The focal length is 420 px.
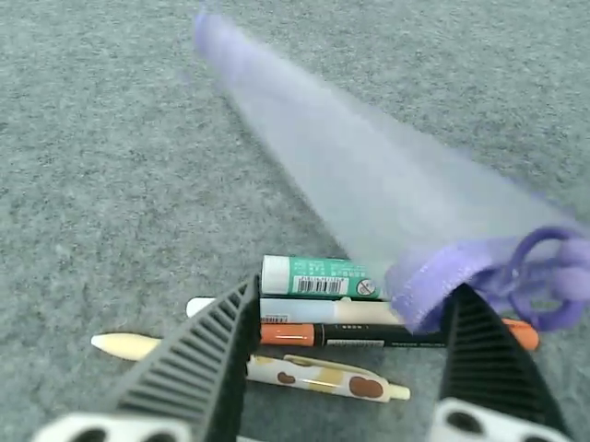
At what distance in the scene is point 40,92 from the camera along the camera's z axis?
0.284 m

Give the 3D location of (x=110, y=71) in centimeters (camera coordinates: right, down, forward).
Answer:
(-13.5, -11.0, 30.7)

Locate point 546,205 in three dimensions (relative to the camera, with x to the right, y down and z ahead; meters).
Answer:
(0.173, -0.011, 0.287)

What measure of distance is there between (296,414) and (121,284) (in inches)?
4.17

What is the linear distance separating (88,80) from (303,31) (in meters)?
0.189

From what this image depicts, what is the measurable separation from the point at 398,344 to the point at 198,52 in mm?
269

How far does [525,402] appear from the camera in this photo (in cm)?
7.7

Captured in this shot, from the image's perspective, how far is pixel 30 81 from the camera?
28.9 centimetres

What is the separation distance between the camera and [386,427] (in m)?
0.187

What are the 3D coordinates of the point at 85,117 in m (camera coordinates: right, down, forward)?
(-0.137, -0.069, 0.275)

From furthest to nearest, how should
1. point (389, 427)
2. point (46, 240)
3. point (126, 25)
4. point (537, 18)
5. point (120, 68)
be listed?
point (537, 18)
point (126, 25)
point (120, 68)
point (46, 240)
point (389, 427)

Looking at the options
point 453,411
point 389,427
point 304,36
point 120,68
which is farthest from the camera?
point 304,36

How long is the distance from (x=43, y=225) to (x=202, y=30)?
0.702 feet

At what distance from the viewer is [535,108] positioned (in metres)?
0.356

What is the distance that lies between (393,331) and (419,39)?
1.007 feet

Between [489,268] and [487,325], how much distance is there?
0.023 metres

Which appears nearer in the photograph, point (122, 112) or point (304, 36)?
point (122, 112)

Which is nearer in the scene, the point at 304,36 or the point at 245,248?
the point at 245,248

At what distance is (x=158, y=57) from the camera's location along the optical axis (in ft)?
1.066

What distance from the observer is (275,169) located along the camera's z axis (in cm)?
27.2

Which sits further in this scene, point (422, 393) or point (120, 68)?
point (120, 68)

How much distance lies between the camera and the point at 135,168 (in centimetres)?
25.6

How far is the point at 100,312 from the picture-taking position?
0.200 m
